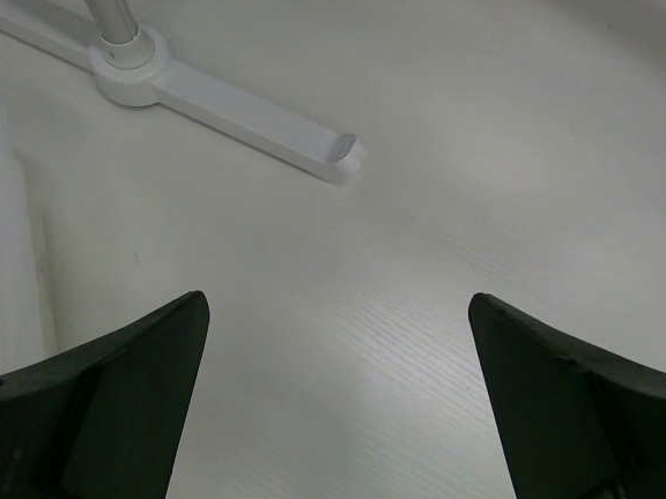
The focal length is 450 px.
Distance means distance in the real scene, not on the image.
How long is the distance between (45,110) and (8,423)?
1.159 feet

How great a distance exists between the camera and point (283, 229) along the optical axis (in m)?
0.327

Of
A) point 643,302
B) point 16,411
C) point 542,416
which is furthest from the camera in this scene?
point 643,302

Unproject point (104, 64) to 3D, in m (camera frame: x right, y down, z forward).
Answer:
(-0.161, -0.131, 0.320)

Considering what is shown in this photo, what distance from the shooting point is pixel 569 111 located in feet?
1.192

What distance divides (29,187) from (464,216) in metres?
0.317

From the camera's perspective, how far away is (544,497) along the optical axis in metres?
0.096

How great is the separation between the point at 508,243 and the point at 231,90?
0.234 metres

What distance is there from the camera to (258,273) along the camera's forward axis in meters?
0.319

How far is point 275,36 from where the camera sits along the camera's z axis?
0.368m

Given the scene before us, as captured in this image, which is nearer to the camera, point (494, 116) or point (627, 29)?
point (494, 116)

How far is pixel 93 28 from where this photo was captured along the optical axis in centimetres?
33.7

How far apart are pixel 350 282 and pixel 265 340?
0.071 meters

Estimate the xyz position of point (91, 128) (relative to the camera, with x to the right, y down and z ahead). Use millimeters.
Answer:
(-180, -91, 341)

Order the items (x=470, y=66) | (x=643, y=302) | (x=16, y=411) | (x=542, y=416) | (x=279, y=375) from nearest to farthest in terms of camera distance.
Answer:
(x=16, y=411)
(x=542, y=416)
(x=279, y=375)
(x=643, y=302)
(x=470, y=66)

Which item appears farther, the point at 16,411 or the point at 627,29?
the point at 627,29

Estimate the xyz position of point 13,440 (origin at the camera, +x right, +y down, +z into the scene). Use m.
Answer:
(-0.044, 0.027, 0.063)

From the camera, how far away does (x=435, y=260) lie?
0.327 metres

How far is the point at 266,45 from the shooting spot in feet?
1.197

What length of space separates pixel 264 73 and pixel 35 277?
0.739ft

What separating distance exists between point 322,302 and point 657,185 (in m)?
0.285

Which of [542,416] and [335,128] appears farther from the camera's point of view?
[335,128]

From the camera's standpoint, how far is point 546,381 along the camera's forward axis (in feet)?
0.310
